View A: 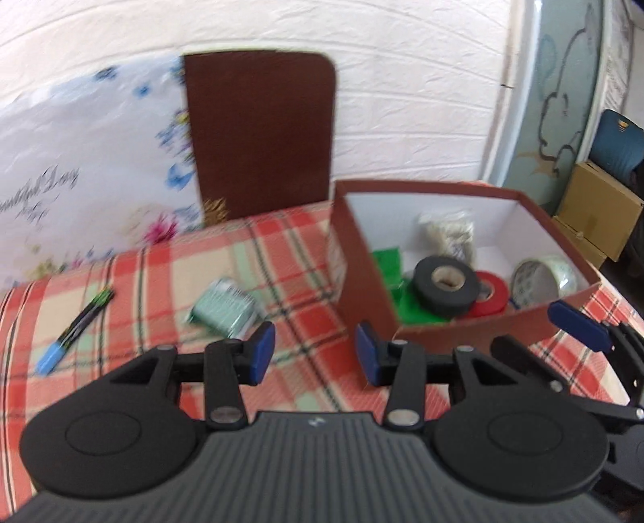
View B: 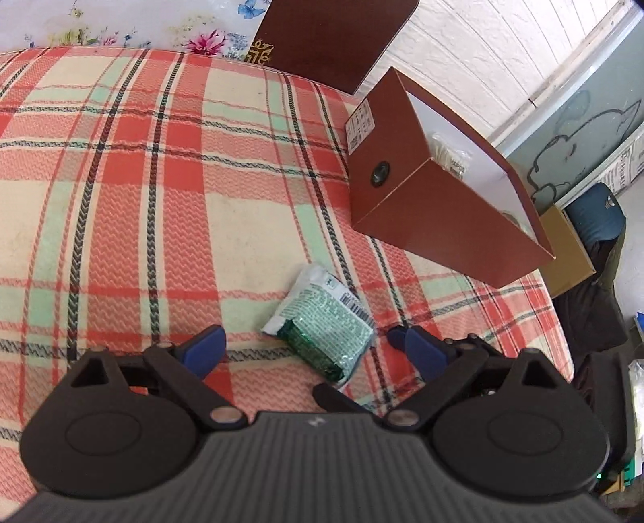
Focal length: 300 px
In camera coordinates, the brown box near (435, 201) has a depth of 23.1 centimeters.
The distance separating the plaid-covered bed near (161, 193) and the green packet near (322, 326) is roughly 14.2 centimeters.
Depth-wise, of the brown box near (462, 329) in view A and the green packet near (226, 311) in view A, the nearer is the brown box.
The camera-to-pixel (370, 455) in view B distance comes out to 4.8 centimeters.
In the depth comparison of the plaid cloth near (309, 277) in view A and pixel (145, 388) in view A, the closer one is pixel (145, 388) in view A.
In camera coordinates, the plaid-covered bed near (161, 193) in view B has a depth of 18.9 centimeters.
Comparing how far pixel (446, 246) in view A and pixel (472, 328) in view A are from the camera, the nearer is pixel (472, 328) in view A.
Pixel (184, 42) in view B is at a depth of 29.8 centimeters.
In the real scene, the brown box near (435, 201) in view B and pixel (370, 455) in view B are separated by 22.1 centimeters, point to point.
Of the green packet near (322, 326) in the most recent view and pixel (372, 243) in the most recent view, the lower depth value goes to the green packet near (322, 326) in the most recent view.
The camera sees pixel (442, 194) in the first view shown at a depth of 32.1 centimeters.
